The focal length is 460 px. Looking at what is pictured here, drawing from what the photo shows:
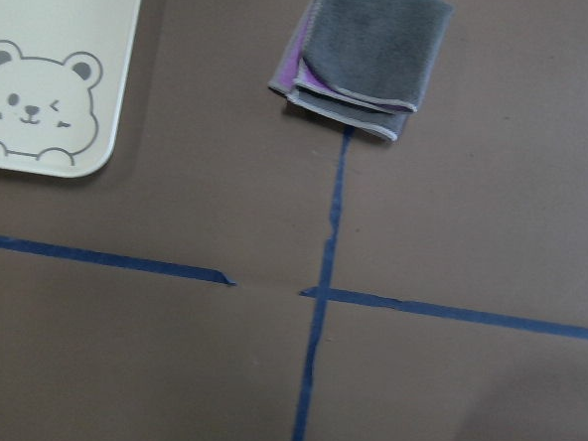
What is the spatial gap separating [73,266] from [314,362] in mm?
214

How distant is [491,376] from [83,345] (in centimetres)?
34.0

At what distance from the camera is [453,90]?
16.28 inches

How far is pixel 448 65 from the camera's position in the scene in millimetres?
415

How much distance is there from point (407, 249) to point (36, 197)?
0.316 m

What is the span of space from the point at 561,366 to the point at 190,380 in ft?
1.039

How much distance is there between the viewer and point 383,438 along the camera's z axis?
0.383 m

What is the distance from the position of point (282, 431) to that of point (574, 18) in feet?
1.499

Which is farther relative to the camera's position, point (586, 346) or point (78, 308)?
point (586, 346)

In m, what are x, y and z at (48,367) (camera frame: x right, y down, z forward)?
(-0.198, 0.119, 0.370)

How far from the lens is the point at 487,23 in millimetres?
422

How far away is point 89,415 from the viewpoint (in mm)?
369

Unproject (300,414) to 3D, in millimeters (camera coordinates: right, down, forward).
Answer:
(5, 160, 380)

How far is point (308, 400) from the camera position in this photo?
381mm

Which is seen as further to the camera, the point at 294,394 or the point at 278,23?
the point at 278,23

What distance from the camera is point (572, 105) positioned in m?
0.420

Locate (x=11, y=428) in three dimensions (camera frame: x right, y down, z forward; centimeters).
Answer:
(-22.4, 16.5, 36.4)

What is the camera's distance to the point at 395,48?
398 mm

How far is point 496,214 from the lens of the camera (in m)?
0.406

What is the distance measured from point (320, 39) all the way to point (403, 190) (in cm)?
14.9

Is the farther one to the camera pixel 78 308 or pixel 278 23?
pixel 278 23
